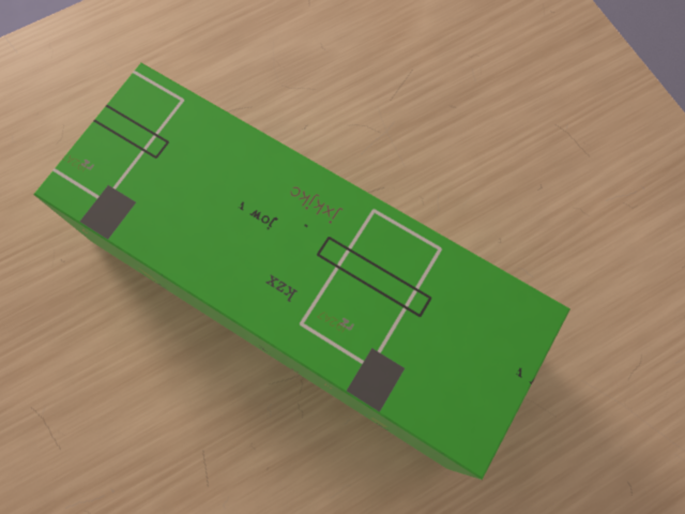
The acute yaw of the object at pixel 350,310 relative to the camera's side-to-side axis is 31 degrees.
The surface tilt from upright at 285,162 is 90 degrees.
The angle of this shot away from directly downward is 16 degrees.
